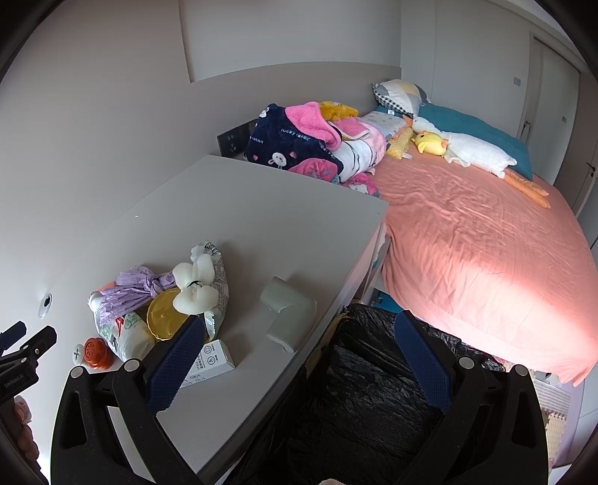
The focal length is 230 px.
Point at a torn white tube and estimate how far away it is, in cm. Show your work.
Location: (289, 317)
Endpoints: (268, 338), (299, 291)
Size in the image = √((299 - 268)² + (338 - 291)²) = 56 px
Physical size ≈ 5.6 cm
Depth = focal length · physical size / size in the image = 230 · 5.6 / 56 = 23.0 cm
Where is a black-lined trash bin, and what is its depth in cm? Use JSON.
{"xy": [355, 391], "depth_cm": 40.5}
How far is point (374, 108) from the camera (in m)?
1.55
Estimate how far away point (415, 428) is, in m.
0.33
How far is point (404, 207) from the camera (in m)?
0.80
